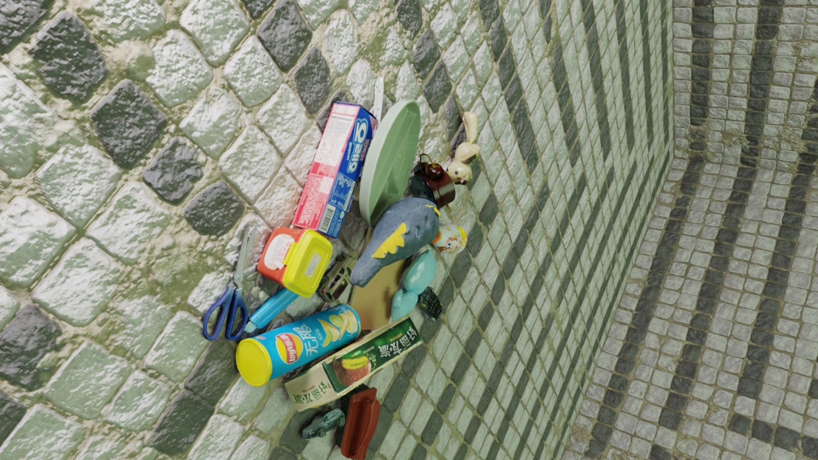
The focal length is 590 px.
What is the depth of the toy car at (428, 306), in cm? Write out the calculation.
Endpoints: (421, 293), (439, 317)
Physical size ≈ 6.6 cm
Apparent size = √((439 − 421)² + (317 − 293)²) = 30 px
Depth = focal length × physical size ÷ apparent size = 590 × 6.6 ÷ 30 = 129.8 cm
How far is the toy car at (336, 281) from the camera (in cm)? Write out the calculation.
Endpoints: (353, 256), (323, 300)
Physical size ≈ 9.0 cm
Apparent size = √((353 − 323)² + (300 − 256)²) = 53 px
Depth = focal length × physical size ÷ apparent size = 590 × 9.0 ÷ 53 = 100.2 cm
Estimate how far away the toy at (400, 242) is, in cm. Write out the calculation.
Endpoints: (351, 273), (439, 213)
Physical size ≈ 18.6 cm
Apparent size = √((439 − 351)² + (273 − 213)²) = 107 px
Depth = focal length × physical size ÷ apparent size = 590 × 18.6 ÷ 107 = 102.6 cm
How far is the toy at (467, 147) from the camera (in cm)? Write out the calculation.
Endpoints: (476, 113), (456, 184)
Physical size ≈ 15.6 cm
Apparent size = √((476 − 456)² + (184 − 113)²) = 74 px
Depth = focal length × physical size ÷ apparent size = 590 × 15.6 ÷ 74 = 124.4 cm
